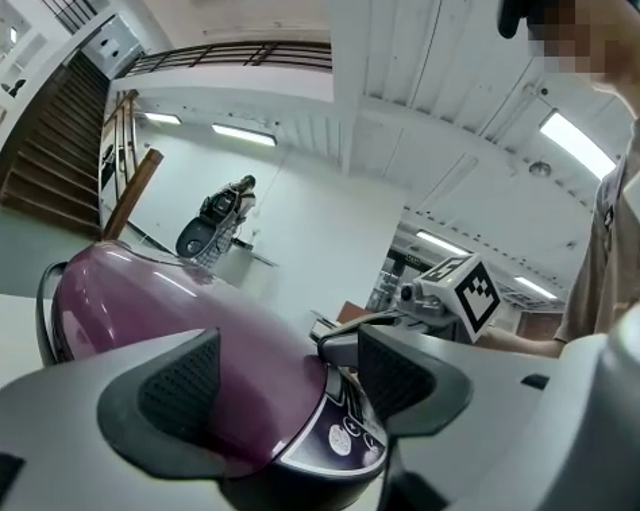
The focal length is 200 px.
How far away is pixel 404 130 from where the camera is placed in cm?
191.6

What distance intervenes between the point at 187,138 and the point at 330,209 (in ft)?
11.016

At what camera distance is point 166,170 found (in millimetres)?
3122

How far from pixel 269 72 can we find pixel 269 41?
3.913 ft

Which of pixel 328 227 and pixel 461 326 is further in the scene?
pixel 328 227

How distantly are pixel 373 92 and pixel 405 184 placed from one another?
61.00 inches

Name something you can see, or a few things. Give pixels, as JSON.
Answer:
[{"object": "lid", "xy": [160, 318]}, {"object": "panel", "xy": [346, 426]}]

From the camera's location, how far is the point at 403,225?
3.812 metres

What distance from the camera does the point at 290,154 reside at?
3025mm

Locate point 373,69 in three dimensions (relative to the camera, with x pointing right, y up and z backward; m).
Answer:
(0.531, 1.583, -1.350)

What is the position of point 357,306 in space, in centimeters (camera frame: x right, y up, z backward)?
(47.6, -65.5, -262.3)

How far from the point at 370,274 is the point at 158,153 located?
307.3cm

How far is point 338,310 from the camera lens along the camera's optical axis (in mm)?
2682

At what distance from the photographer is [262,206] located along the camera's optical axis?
290.7cm

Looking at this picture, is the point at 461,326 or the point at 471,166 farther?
the point at 471,166

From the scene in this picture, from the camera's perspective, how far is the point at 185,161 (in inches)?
122.91

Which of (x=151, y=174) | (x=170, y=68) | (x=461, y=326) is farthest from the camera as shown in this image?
(x=170, y=68)

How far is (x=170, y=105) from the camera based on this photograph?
8.902ft
